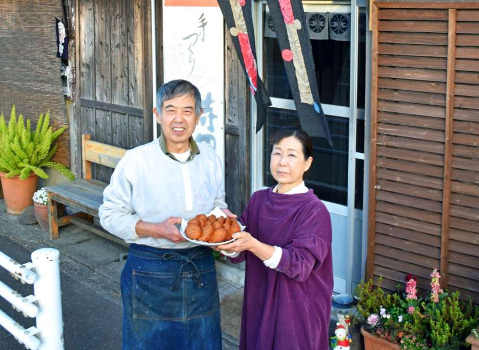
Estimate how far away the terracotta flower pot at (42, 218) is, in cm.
850.8
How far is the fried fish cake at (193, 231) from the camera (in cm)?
356.4
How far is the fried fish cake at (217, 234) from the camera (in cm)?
351.4
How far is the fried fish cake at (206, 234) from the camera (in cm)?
354.7
